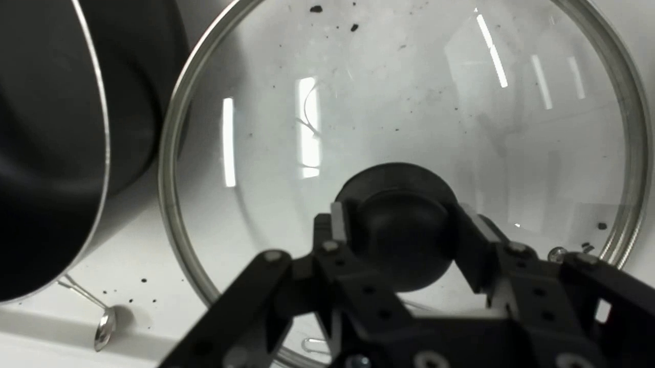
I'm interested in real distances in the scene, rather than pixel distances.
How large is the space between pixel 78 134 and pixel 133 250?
0.339 ft

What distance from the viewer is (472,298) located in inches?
11.13

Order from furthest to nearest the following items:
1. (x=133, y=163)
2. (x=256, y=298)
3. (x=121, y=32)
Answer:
(x=133, y=163)
(x=121, y=32)
(x=256, y=298)

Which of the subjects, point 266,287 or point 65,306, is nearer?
point 266,287

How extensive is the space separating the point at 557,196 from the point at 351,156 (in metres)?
0.138

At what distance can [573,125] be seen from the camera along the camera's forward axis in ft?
0.749

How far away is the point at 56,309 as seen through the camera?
0.359 meters

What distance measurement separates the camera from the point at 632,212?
19.7 cm

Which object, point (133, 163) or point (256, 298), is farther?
point (133, 163)

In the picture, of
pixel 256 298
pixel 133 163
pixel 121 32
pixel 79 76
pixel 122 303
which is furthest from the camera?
pixel 122 303

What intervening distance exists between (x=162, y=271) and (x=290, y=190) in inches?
5.59

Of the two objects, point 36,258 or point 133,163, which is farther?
point 36,258

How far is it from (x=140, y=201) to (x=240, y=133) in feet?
0.262

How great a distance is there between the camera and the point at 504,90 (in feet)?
0.744

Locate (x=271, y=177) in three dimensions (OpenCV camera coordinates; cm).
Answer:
(-4.0, -0.6, 27.1)

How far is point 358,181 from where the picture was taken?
0.171 m

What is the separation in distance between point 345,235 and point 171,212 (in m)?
0.127

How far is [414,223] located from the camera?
0.152m

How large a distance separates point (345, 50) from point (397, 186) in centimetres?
11.1

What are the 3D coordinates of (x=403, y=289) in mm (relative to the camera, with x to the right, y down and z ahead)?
(32, 45, 161)

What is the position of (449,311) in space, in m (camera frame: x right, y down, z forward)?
(0.094, 0.098, 0.291)

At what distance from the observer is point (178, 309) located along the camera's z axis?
33.5 centimetres

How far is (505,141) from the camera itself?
238 mm
